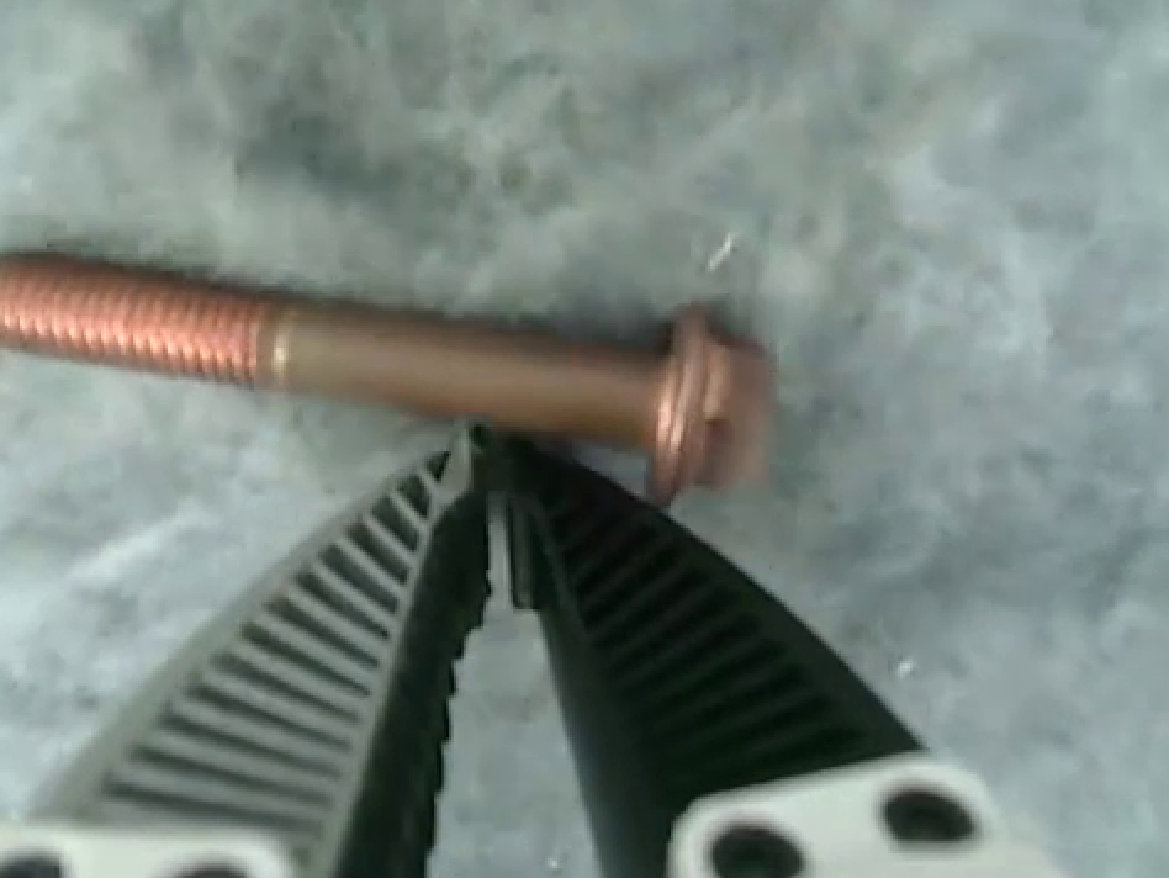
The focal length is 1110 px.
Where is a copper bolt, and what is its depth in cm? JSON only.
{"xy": [368, 358], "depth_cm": 11.4}
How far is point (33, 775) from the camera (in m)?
0.139
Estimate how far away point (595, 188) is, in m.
0.113
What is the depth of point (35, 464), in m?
0.123
